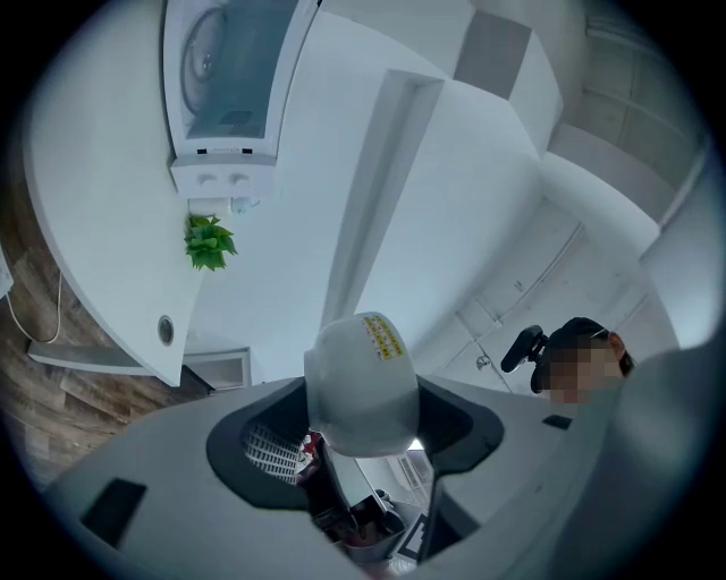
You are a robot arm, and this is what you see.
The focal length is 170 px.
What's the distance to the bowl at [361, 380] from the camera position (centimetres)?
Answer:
approximately 8.3 cm
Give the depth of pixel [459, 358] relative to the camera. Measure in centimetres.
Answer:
approximately 193.1 cm
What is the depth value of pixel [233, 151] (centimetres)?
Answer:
approximately 24.6 cm
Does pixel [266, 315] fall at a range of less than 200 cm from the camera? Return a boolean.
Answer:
true
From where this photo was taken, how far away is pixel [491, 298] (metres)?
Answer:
approximately 1.593 m
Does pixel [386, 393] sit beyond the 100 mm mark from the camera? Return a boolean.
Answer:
false
